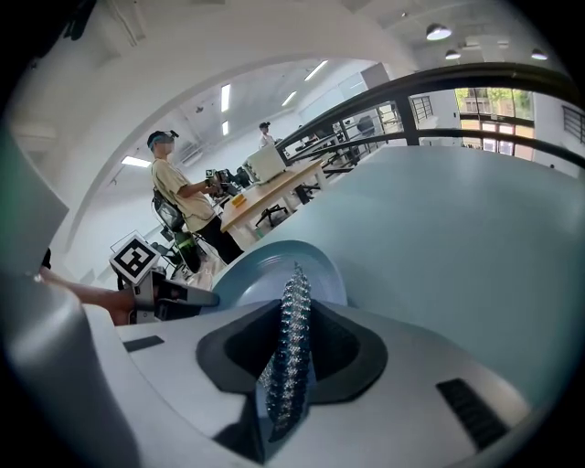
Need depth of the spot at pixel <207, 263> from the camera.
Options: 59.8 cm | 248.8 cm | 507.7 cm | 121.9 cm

248.8 cm

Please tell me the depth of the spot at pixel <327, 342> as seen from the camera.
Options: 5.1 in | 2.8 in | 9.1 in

2.8 in

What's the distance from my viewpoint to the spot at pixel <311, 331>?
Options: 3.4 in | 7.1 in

3.4 in

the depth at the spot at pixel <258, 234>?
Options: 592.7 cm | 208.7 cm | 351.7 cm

208.7 cm

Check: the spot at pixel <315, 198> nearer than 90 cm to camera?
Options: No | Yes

Yes

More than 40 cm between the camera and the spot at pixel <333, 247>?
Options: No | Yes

No

